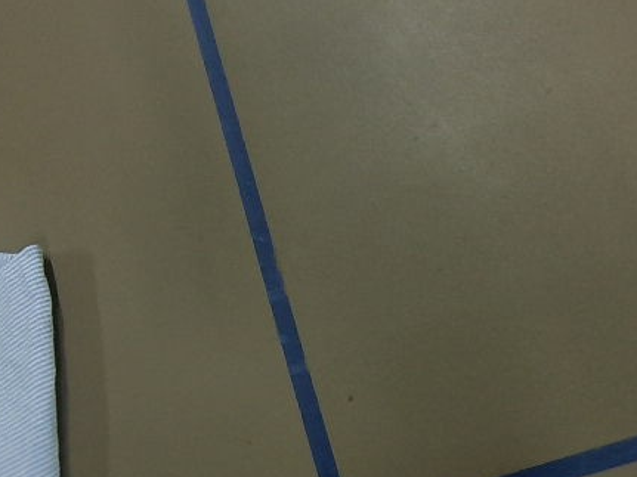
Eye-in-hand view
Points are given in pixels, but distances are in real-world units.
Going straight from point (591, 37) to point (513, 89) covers 4.4 cm.
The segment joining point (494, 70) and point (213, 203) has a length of 15.7 cm.
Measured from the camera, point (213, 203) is 36.1 cm away.
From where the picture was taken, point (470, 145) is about 33.1 cm away.
